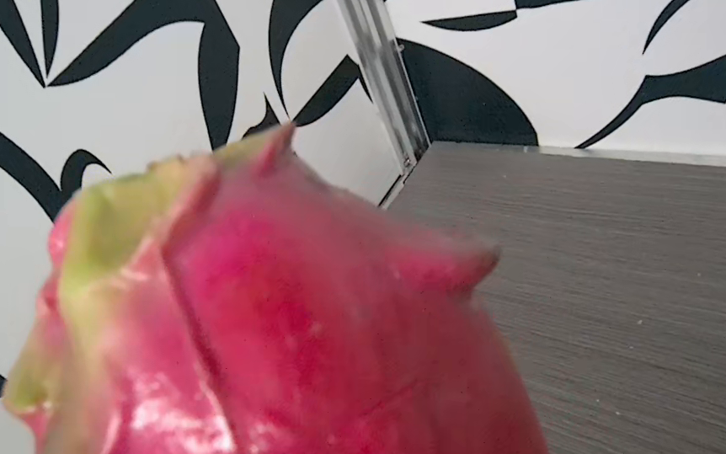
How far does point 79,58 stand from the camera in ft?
1.403

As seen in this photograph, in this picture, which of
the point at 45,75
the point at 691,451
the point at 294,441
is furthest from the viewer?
the point at 45,75

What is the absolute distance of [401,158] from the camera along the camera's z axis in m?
0.702

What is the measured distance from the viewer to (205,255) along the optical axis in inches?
2.51

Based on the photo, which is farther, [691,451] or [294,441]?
[691,451]

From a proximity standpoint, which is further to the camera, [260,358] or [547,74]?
[547,74]

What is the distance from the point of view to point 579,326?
44.7cm

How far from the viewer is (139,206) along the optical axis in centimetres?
6.8

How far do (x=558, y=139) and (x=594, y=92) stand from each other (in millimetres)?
61

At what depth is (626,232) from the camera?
494 mm

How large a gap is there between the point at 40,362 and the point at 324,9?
577mm

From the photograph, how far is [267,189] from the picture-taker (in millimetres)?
74

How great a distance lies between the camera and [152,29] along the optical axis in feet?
1.540

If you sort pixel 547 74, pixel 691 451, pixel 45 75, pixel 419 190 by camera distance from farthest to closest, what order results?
pixel 419 190
pixel 547 74
pixel 45 75
pixel 691 451

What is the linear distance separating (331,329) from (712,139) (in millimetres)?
556

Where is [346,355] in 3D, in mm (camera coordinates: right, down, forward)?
(-2, 14, 62)

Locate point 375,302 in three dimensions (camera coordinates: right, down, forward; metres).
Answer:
(0.001, 0.009, 0.068)

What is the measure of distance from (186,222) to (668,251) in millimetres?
476

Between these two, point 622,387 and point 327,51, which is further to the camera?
point 327,51

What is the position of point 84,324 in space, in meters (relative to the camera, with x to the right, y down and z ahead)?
(-0.032, 0.011, 0.063)

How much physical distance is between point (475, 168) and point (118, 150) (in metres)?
0.363

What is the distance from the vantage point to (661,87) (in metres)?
0.518
